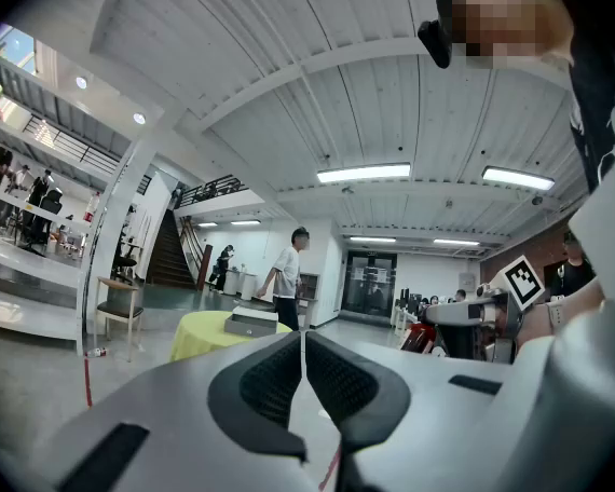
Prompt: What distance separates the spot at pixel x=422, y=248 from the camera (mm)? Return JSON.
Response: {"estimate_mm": 4912}

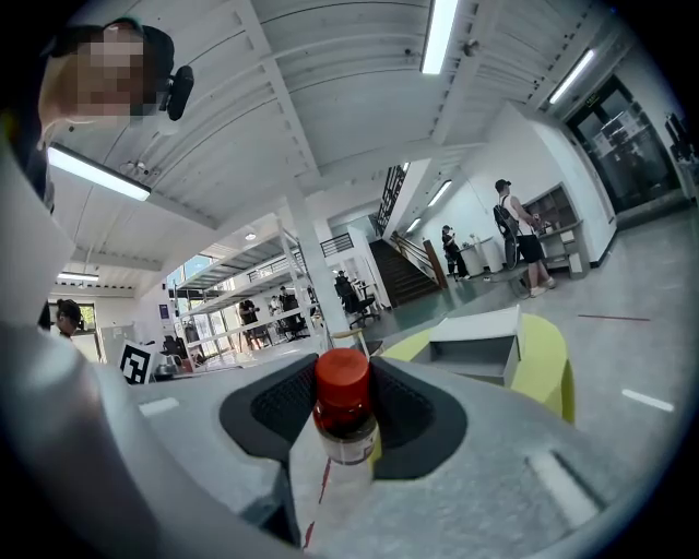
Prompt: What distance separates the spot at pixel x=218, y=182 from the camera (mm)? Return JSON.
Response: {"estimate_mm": 1717}

